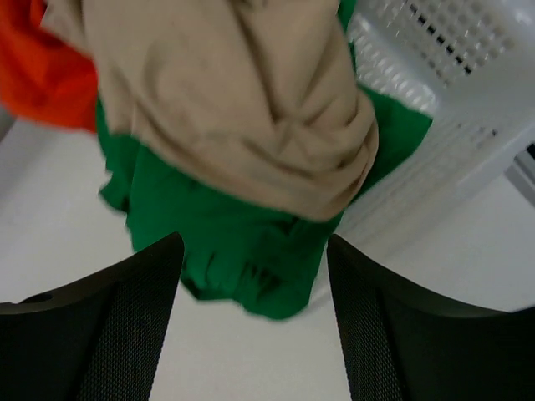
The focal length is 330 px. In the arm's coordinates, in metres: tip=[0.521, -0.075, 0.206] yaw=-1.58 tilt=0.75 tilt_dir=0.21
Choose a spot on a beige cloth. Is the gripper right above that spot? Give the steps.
Beige cloth: pixel (238, 89)
Spot straight below the gripper: (283, 209)
Gap right in the picture ≈ -0.020 m
Gap up in the picture ≈ 0.075 m
Picture right, in the arm's axes = (cos(yaw), sin(yaw)) = (cos(-1.58), sin(-1.58)) = (-0.009, -1.000)
Picture up, in the arm's axes = (-sin(yaw), cos(yaw)) = (1.000, -0.009)
Move = gap right · picture right + gap up · picture up = -0.020 · (-0.009, -1.000) + 0.075 · (1.000, -0.009) = (0.075, 0.019) m
Target = tip + move = (0.521, -0.075) + (0.075, 0.019) = (0.596, -0.056) m
Distance to move = √(0.075² + 0.019²) = 0.077 m
Lined up (within 0.02 m)? 0.077 ≥ 0.02, so no
